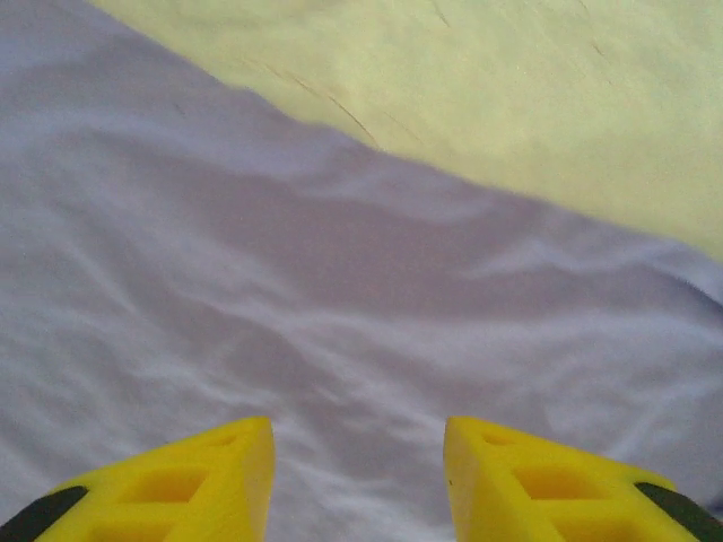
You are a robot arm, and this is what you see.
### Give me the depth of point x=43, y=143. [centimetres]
~16.7 centimetres

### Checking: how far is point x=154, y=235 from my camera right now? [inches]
~6.7 inches

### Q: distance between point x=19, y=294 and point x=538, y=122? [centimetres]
~21.5 centimetres

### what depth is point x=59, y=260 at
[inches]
~6.7 inches

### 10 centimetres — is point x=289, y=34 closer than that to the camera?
no

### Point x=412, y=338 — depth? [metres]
~0.179 metres

